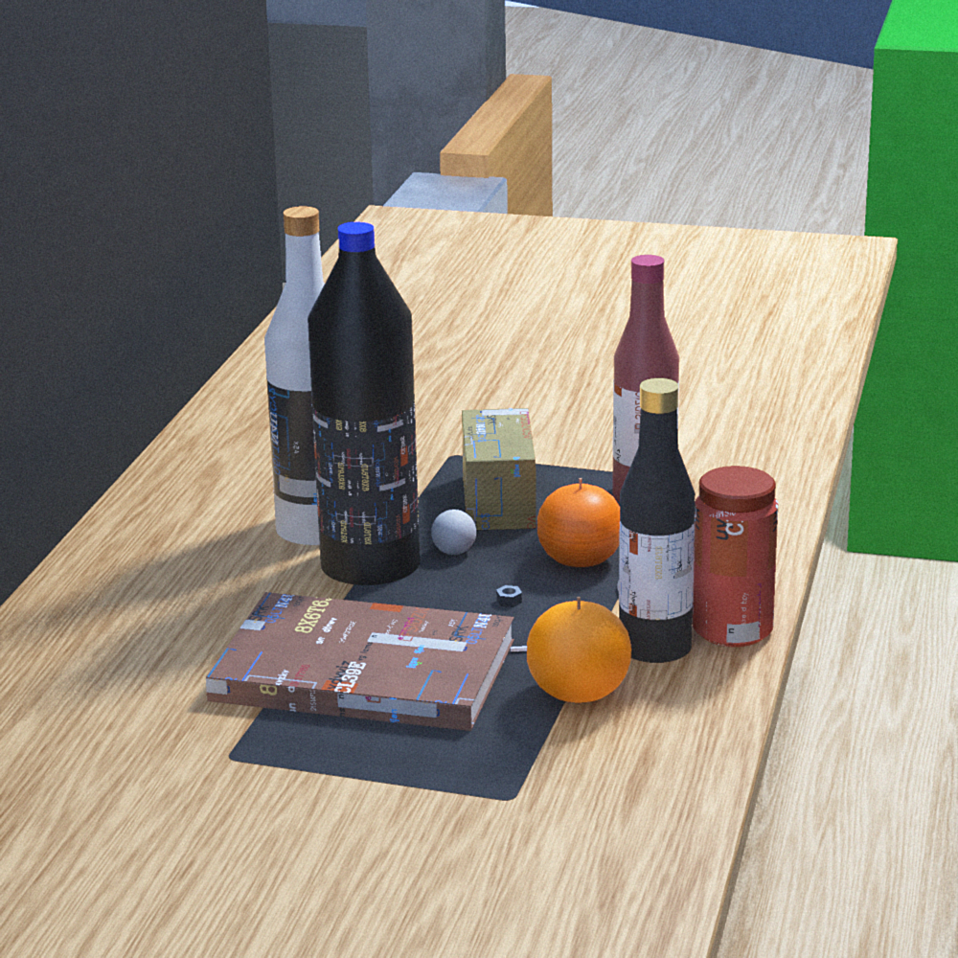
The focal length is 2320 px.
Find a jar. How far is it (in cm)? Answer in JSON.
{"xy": [735, 556], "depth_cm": 185.8}
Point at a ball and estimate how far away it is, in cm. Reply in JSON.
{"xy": [453, 532], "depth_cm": 203.6}
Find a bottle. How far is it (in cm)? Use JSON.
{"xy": [657, 534], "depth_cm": 182.9}
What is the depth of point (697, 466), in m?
2.223
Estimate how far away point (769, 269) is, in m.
2.719
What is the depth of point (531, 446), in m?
2.099
